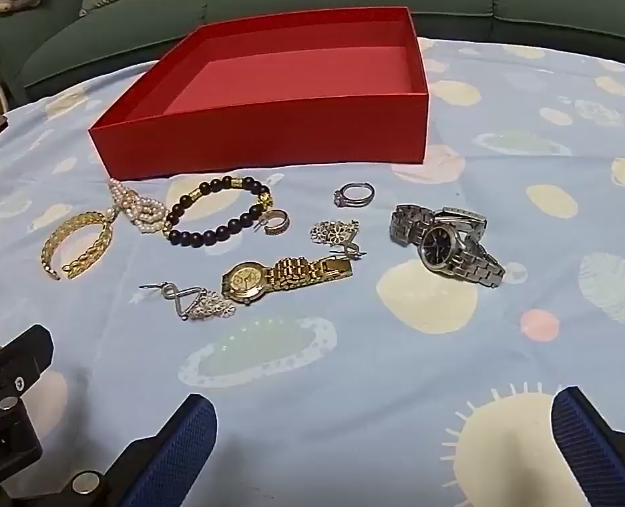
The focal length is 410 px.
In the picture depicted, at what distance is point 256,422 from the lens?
6.17 inches

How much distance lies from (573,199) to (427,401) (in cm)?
16.2

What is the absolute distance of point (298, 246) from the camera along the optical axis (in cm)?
22.2

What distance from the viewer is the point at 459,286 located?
18.7 centimetres

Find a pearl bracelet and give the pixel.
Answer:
[135,207]

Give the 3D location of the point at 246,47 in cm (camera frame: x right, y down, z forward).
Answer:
(-8.5, -23.9, 43.3)

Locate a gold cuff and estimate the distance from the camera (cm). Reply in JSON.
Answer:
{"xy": [77, 244], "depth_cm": 25.6}

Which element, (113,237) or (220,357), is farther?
(113,237)

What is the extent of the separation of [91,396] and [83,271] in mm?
92

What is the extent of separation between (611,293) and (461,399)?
0.10 m

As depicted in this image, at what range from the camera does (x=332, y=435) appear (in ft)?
0.49

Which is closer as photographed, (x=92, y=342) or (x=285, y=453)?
(x=285, y=453)

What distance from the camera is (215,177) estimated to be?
27.7cm

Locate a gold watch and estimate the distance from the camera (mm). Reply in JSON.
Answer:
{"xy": [284, 277], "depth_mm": 202}

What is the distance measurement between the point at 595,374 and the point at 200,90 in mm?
411

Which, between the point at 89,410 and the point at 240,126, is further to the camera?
the point at 240,126

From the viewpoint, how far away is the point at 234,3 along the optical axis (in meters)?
0.88

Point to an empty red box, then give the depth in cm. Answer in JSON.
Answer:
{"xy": [274, 140], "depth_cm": 25.8}

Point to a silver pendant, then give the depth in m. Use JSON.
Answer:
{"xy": [193, 303], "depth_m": 0.205}

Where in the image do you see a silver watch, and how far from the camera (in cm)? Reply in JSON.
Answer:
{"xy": [447, 244], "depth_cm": 18.9}

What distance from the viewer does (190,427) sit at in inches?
3.78

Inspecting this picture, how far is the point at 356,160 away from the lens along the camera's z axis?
0.858ft

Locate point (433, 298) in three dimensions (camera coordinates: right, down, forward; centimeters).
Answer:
(5.6, 2.1, 18.5)
